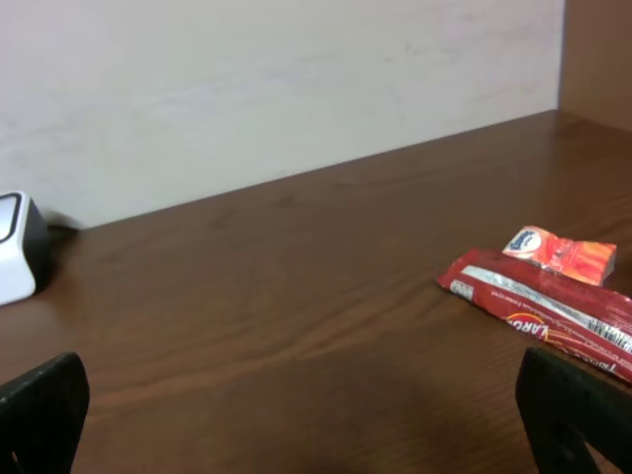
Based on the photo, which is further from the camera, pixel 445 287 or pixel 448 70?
pixel 448 70

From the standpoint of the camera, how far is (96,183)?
0.557 m

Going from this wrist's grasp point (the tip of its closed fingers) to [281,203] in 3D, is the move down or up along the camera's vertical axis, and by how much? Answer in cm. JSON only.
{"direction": "up", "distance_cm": 7.8}

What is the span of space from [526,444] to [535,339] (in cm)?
8.5

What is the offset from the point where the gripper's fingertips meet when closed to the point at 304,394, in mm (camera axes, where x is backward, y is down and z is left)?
(-202, 75, 3)

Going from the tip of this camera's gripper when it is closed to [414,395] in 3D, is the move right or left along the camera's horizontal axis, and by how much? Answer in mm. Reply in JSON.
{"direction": "right", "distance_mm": 68}

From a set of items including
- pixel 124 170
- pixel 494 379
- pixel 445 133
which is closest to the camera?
pixel 494 379

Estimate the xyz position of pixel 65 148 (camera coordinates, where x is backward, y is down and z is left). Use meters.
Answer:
(-0.525, -0.113, 0.319)

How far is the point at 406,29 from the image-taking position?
22.30 inches

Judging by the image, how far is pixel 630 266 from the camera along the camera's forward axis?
0.353 meters

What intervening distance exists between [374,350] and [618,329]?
0.506 feet

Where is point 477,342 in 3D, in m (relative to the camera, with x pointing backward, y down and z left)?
(-0.312, 0.076, -0.115)

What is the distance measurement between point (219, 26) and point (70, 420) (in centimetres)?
51.7

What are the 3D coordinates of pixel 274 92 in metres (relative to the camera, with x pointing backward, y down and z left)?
(-0.560, -0.190, 0.055)

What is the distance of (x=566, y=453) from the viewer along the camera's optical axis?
84 mm

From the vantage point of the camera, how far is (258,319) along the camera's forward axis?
1.219 feet

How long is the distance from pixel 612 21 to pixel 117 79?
2.029 ft

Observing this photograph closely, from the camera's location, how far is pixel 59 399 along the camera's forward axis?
81mm

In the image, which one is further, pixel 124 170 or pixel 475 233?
pixel 124 170

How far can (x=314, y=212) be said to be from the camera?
1.697 ft

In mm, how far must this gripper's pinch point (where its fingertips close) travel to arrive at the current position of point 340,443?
192

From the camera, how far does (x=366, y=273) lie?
15.83 inches

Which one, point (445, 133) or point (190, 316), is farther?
point (445, 133)

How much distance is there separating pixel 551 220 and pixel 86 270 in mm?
508

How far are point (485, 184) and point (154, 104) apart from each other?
41.5cm

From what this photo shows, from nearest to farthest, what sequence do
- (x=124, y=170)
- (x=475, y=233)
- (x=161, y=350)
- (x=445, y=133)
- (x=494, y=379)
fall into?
(x=494, y=379) → (x=161, y=350) → (x=475, y=233) → (x=124, y=170) → (x=445, y=133)

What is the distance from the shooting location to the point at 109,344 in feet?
1.230
